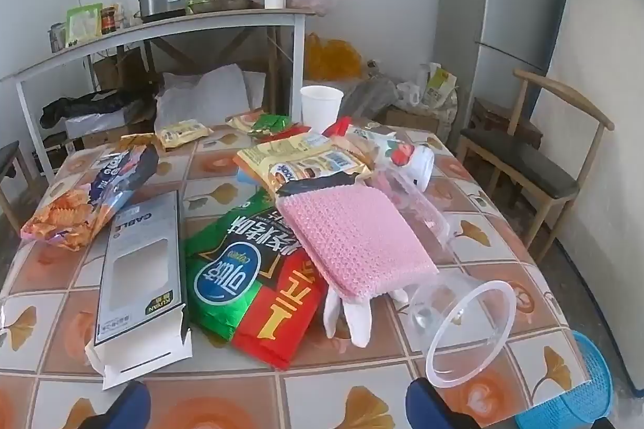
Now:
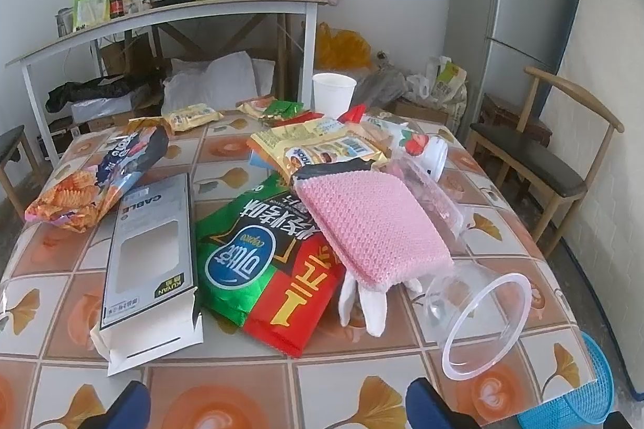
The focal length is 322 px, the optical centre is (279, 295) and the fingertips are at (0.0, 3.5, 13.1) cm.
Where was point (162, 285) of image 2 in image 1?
[152, 302]
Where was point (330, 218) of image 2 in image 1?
[310, 234]
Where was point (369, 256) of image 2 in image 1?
[348, 270]
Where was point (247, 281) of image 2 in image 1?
[234, 296]
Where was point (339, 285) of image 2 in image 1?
[323, 298]
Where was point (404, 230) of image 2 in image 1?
[385, 243]
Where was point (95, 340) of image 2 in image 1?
[90, 355]
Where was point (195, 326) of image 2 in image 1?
[184, 341]
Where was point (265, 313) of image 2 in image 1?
[251, 328]
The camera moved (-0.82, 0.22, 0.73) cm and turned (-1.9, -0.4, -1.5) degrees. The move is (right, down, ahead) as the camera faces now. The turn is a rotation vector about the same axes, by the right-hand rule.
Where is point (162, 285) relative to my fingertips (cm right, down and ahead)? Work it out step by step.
Match in image 1: (152, 302)
Lens distortion: small
Corrected for the turn = (152, 302) rotated by (1.9, 0.4, 1.5) degrees = (155, 288)
Parallax in x = 155 - 162 = -7 px, too small to triangulate
Depth ~ 20.7 cm
Right of the camera ~ -7.9 cm
Down from the camera ~ -0.7 cm
From the fingertips = (right, down, depth) - fingertips = (-7.9, -0.7, 20.7) - (0.0, 3.5, 13.1) = (-7.9, -4.2, 7.6) cm
Is that point where the fingertips would close? no
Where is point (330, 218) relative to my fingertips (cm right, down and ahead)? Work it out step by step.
Match in image 1: (310, 234)
Lens distortion: small
Corrected for the turn = (310, 234) rotated by (1.9, 0.4, 1.5) degrees = (314, 224)
Parallax in x = 314 - 330 = -16 px
Pixels from centre = 314 - 279 = 35 px
Depth = (focal length * move right - pixels from centre * move ahead) / parallax = (322 * (-0.82) - 35 * 0.73) / (-16) = (-264.04 - 25.55) / (-16) = -289.59 / (-16) = 18.1 cm
Right of the camera ~ 2.9 cm
Down from the camera ~ -4.5 cm
From the fingertips = (right, down, depth) - fingertips = (2.9, -4.5, 18.1) - (0.0, 3.5, 13.1) = (2.9, -8.0, 5.0) cm
Is that point where the fingertips would close? no
